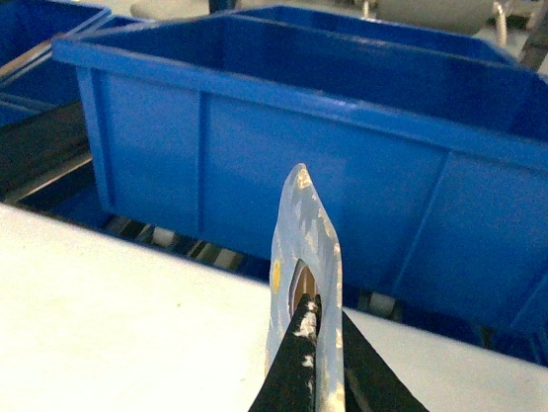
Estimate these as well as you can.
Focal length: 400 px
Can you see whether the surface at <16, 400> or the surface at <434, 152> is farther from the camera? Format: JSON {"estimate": "surface at <434, 152>"}
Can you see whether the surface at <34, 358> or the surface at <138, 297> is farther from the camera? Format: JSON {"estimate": "surface at <138, 297>"}
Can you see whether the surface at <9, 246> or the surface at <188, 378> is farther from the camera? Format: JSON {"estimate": "surface at <9, 246>"}
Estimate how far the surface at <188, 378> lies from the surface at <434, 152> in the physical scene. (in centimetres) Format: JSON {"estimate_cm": 22.4}
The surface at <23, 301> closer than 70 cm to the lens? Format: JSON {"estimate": true}
